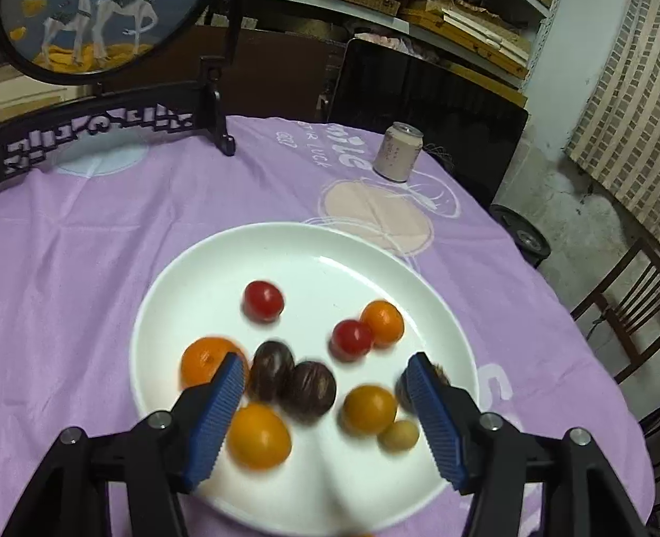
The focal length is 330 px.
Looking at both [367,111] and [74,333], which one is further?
[367,111]

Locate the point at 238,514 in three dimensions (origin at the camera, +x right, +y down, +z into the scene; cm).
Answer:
(-4.6, 12.4, 12.4)

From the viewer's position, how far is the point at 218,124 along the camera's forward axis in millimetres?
434

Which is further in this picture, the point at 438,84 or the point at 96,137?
the point at 438,84

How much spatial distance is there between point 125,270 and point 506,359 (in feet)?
1.256

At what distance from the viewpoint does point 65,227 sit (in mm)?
258

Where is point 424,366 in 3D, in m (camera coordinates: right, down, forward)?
(0.033, 0.034, 0.106)

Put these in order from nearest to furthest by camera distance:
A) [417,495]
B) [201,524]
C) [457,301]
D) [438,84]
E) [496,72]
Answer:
[201,524] → [417,495] → [457,301] → [438,84] → [496,72]

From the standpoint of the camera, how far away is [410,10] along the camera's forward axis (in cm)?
95.3

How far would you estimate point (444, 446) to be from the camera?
0.251ft

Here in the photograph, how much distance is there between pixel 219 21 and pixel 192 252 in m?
1.059

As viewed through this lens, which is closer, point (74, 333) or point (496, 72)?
point (74, 333)

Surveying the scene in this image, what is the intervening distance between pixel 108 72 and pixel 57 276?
10.65 inches

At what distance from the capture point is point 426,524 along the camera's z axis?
0.547 feet

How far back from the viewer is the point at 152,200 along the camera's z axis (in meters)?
0.324

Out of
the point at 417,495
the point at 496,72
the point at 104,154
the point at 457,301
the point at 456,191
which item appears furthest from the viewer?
the point at 496,72

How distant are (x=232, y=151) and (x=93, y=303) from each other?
0.312 m

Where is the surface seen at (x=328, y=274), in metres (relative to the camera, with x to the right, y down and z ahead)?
(-0.001, 0.006, 0.303)

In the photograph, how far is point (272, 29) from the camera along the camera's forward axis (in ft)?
3.055

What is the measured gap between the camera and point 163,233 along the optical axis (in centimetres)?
28.9

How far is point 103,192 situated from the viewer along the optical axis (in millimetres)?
315

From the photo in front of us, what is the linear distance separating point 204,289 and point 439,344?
8.00 inches

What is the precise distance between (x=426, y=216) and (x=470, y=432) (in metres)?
0.415
